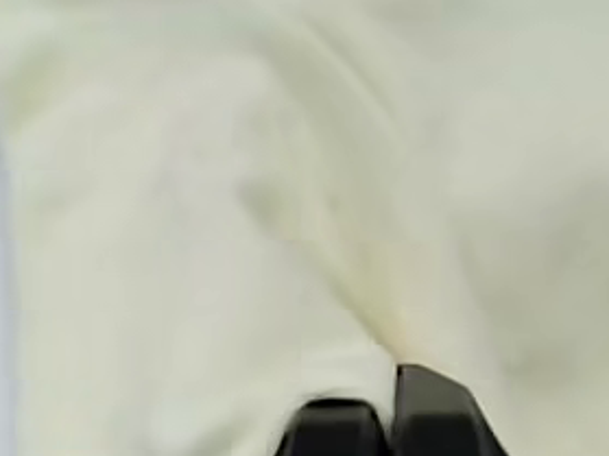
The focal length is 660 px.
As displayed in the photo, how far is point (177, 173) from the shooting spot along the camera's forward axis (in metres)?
0.133

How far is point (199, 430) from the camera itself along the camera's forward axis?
9.5cm

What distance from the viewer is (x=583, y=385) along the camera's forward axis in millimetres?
103

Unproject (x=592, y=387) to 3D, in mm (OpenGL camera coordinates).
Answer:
(48, -26, -103)

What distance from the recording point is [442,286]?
0.115 meters

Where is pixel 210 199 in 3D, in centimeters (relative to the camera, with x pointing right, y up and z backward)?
(-1.6, 0.4, -12.7)

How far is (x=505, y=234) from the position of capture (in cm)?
12.0

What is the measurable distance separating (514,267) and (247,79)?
6.9 cm

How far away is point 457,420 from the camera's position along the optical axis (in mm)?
70

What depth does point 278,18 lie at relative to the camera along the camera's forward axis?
0.545 feet

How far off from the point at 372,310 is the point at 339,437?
4.2cm

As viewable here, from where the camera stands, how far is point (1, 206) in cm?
13.4

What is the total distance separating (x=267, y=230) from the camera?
11.9 cm

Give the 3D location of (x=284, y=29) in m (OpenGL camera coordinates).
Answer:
(-0.003, 0.042, -0.164)
